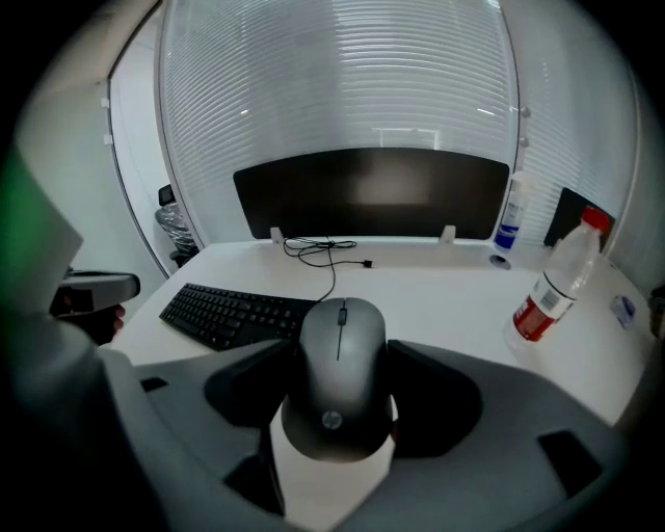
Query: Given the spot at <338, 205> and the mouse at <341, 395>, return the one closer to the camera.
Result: The mouse at <341, 395> is the nearer one.
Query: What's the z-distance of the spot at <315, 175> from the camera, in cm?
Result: It's roughly 36.9cm from the lens.
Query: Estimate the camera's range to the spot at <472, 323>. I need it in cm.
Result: 20.7cm.
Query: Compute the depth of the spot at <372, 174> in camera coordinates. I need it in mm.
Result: Around 345mm.
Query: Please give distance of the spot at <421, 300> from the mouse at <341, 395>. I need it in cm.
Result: Best guess: 25.0cm.
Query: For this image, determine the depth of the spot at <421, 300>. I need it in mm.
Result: Close to 265mm.
